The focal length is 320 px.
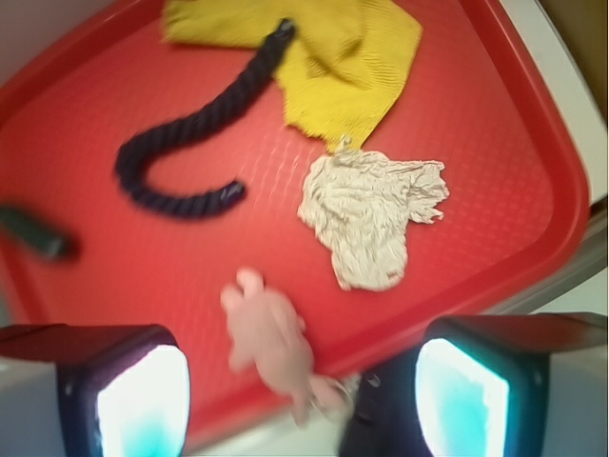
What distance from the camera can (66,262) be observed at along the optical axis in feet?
0.758

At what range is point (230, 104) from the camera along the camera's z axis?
21.0 cm

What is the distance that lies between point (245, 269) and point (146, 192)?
8.7 cm

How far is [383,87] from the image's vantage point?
0.667 ft

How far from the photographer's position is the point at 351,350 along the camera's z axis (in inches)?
8.39

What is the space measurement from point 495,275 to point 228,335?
0.622 ft

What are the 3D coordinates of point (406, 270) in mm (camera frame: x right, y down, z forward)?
(81, 26, 215)

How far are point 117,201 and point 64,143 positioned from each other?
6.4cm

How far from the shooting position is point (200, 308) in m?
0.225

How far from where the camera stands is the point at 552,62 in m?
0.206

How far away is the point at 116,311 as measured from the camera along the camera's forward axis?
230 mm

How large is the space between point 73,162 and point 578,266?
37.7 centimetres

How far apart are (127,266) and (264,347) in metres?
0.119

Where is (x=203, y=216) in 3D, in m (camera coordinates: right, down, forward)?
(-0.061, -0.012, 0.222)

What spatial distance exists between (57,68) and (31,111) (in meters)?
0.041

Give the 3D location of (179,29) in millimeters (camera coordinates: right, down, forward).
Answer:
(-77, -142, 211)

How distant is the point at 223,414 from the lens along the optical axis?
21.9 cm

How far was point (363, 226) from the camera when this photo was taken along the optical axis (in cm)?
19.1
